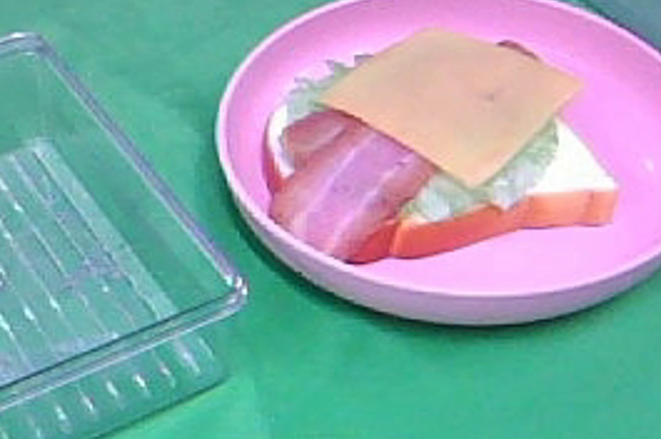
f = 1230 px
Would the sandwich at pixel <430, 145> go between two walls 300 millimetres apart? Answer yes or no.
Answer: Yes
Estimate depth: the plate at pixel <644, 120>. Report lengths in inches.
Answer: Approximately 21.6 inches
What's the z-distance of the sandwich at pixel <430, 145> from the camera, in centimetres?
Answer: Approximately 50.8 centimetres
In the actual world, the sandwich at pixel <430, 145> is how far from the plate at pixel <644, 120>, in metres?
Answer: Approximately 0.111 metres
